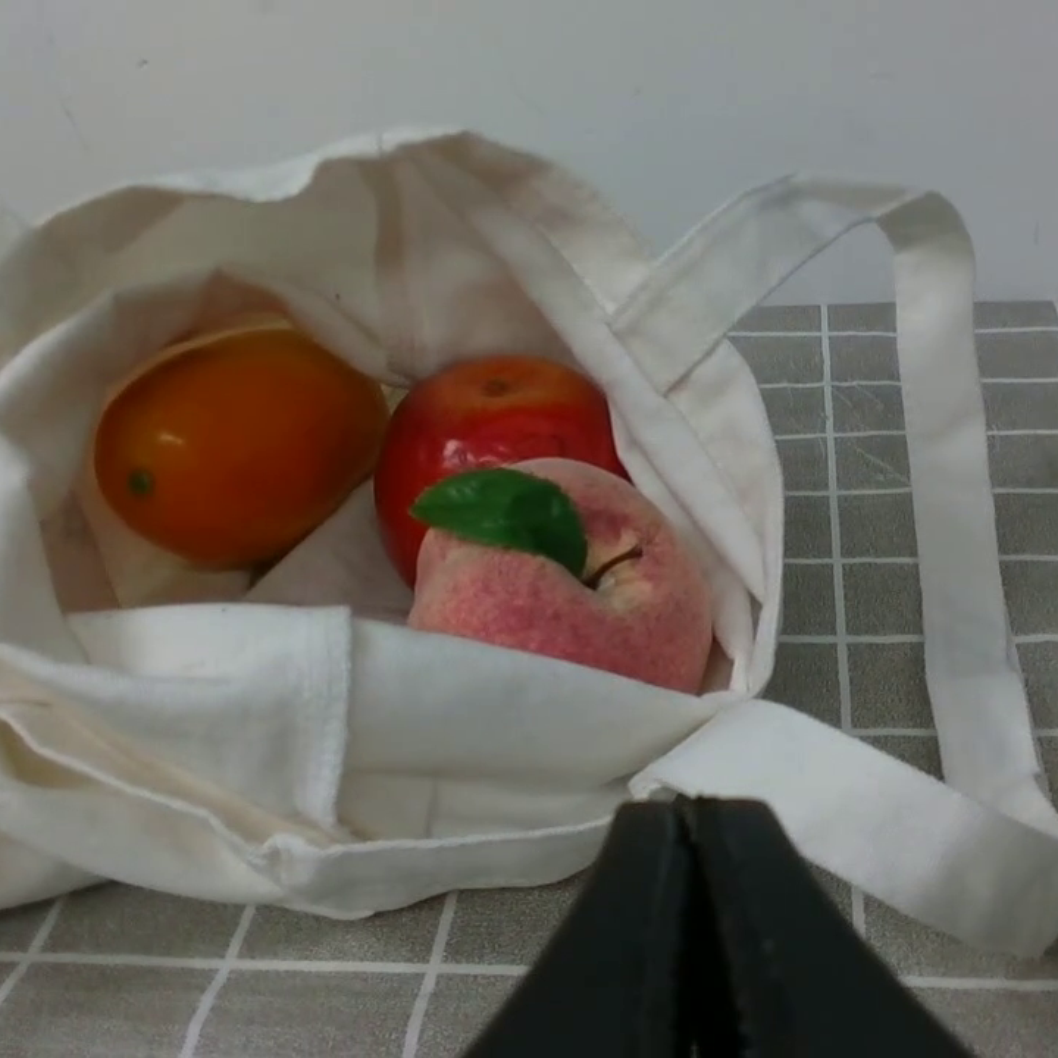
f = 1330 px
In this photo, which edge of the strap at [855, 823] faces toward the orange fruit at [237, 443]: left or right?
Answer:
left
If the gripper ignored the item closer to the image's top edge, which of the strap at [855, 823] or the orange fruit at [237, 443] would it pick?
Answer:
the strap
Tallying items from right to left across the image, does the strap at [855, 823] get tallied before the orange fruit at [237, 443]?
Answer:
yes
Sorting the orange fruit at [237, 443] and the strap at [855, 823] by pixel row counted from the top, largest first, which ends up first in the list: the strap at [855, 823] or the orange fruit at [237, 443]?
Answer:
the strap
